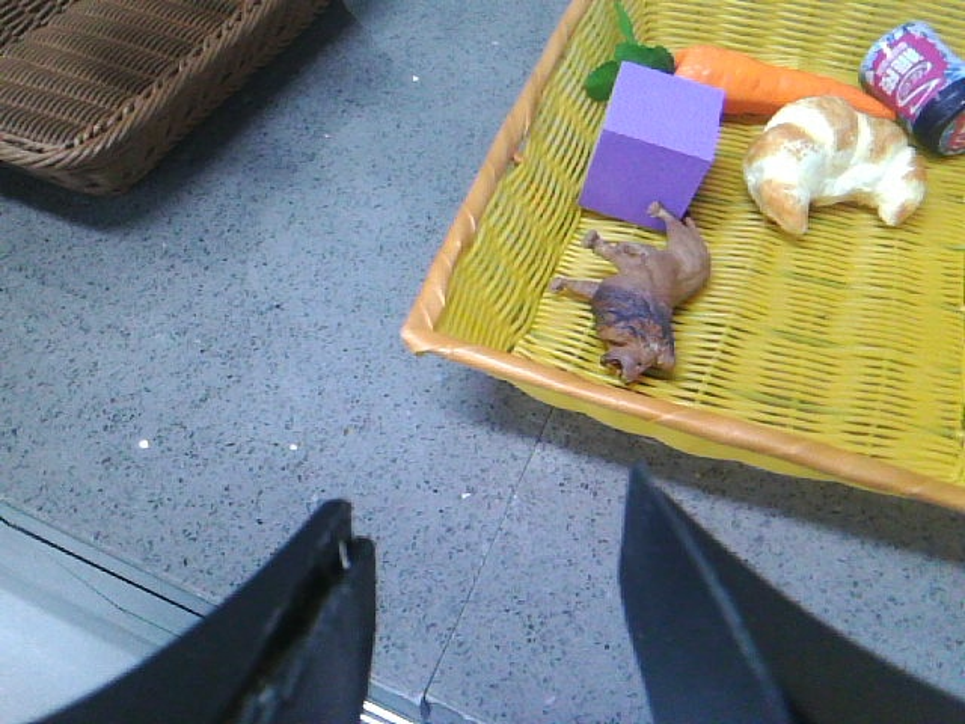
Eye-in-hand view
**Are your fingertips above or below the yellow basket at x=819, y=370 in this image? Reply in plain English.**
In the image, the fingertips are below the yellow basket at x=819, y=370.

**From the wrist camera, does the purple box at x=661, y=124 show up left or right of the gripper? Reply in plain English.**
Aligning the TCP with the purple box requires a shift to the right.

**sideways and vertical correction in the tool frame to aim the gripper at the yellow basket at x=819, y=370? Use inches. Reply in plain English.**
The sideways and vertical offset from the gripper's axis to the yellow basket at x=819, y=370 is 6.5 inches to the right and 2.9 inches down.

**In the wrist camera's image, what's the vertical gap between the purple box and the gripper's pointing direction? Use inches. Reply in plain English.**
Looking through the wrist camera, the vertical separation between the gripper's forward line and the purple box is 1.6 inches up.

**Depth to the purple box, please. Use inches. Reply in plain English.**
The camera depth at the purple box is 15.5 inches.

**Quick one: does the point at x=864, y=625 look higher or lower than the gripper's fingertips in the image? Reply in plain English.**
In the image, the point at x=864, y=625 appears lower than the gripper's fingertips.

